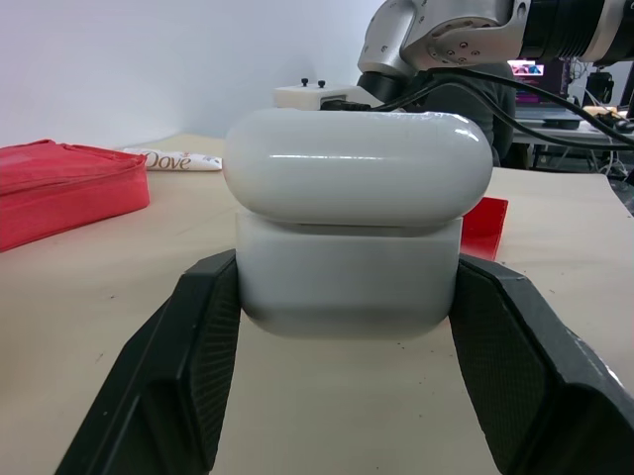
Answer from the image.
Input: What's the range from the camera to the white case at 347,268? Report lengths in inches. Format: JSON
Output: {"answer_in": 3.2}
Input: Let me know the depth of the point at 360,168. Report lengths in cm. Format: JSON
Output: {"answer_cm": 7.3}
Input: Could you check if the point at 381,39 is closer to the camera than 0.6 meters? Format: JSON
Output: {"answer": true}
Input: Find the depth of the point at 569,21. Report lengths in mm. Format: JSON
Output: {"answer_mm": 247}
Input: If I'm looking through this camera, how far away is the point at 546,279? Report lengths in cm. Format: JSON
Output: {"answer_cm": 31.1}
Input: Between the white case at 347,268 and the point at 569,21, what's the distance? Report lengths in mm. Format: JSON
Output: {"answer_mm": 270}
